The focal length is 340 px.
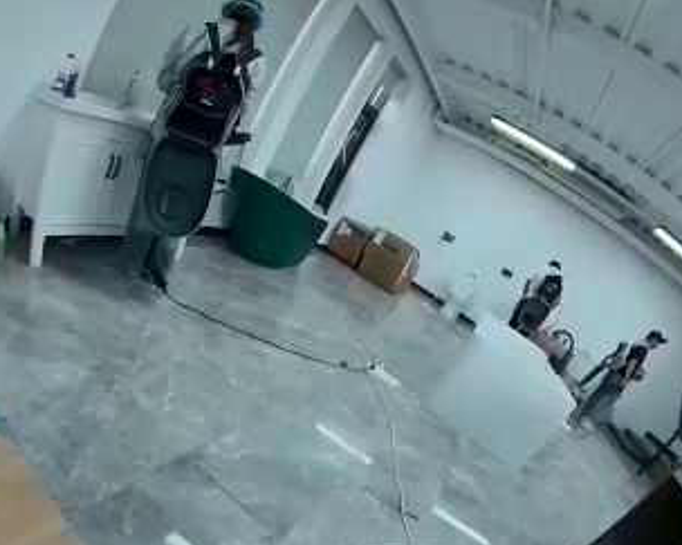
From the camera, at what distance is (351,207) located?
4994 millimetres

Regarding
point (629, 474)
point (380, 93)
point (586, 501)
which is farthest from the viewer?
point (380, 93)

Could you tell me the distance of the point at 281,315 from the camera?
88.36 inches

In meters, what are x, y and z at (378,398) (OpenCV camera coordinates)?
(0.201, 0.693, 1.791)

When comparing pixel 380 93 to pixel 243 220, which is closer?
pixel 243 220

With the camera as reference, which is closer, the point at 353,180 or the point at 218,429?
the point at 218,429

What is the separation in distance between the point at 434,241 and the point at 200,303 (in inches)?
176.07

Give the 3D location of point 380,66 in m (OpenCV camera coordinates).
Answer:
(0.389, -2.378, 3.822)

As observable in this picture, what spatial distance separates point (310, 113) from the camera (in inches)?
142.32

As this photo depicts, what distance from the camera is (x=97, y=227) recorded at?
68.21 inches

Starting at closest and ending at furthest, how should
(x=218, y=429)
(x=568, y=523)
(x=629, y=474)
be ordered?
(x=218, y=429)
(x=568, y=523)
(x=629, y=474)

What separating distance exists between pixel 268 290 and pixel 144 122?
1342 millimetres

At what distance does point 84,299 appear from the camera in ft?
4.679

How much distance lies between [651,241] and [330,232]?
469.0cm

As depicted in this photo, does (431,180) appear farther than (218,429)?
Yes

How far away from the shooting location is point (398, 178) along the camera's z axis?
18.240ft

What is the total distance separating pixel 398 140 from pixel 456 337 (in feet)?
9.699

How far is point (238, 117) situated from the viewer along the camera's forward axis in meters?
1.634

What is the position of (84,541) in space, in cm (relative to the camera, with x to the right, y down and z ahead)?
(-63.8, 56.7, 53.5)

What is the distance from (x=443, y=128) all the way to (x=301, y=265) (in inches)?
140.07

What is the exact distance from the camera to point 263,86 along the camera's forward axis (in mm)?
2986

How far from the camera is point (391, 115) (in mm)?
4644

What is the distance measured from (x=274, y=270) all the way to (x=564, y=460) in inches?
119.14
